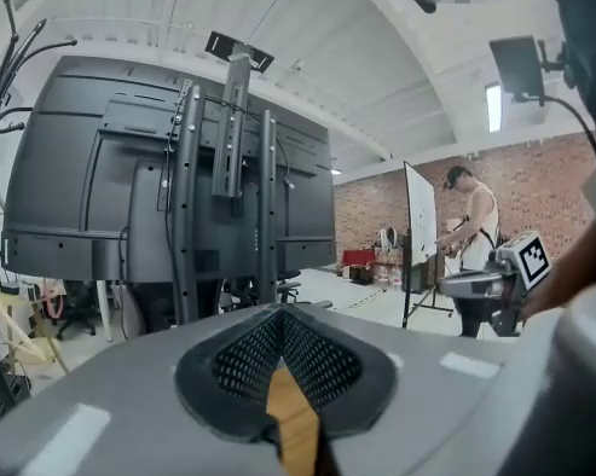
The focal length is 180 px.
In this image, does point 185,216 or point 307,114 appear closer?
point 185,216

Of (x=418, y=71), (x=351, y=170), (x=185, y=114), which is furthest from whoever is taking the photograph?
(x=351, y=170)

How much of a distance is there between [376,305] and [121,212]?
9.631ft

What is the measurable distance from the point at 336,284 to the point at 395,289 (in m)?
1.151

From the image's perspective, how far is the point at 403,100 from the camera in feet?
6.536

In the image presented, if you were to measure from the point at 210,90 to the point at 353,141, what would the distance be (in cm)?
321.1

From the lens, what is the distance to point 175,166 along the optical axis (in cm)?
32.6

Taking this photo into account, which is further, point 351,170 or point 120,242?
point 351,170

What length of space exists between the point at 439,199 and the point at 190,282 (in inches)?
162.88

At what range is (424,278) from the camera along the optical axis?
3.060 m

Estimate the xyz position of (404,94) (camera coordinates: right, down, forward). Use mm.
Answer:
(1481, -1899, 1860)

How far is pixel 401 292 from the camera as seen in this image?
2941 millimetres

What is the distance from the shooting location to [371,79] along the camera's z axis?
1662mm

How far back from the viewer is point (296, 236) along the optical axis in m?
0.658

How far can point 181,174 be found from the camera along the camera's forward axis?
324 millimetres

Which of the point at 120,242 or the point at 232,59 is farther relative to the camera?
the point at 232,59

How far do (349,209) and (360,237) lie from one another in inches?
30.59

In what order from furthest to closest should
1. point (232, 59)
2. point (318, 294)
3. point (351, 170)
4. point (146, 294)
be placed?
1. point (351, 170)
2. point (318, 294)
3. point (146, 294)
4. point (232, 59)

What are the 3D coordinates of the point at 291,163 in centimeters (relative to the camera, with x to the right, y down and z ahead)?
(-1.8, -24.0, 55.9)

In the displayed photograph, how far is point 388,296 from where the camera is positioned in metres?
2.845

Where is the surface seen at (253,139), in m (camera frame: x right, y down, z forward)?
(-0.127, -0.283, 0.470)

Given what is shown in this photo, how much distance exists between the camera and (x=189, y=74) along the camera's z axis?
0.418 m

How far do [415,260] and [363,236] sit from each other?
9.668 feet
